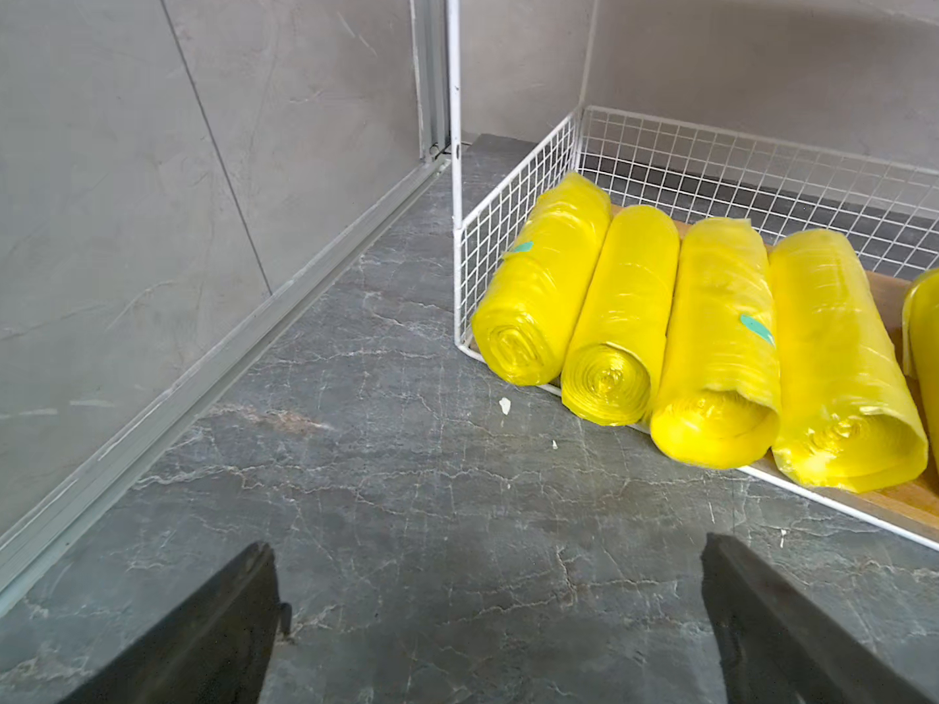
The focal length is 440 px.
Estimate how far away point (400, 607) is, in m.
0.174
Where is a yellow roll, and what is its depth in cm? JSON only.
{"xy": [714, 416], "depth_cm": 20.0}
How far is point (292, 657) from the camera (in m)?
0.162
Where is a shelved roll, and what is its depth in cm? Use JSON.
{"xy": [851, 441], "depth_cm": 19.1}
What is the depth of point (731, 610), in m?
0.086
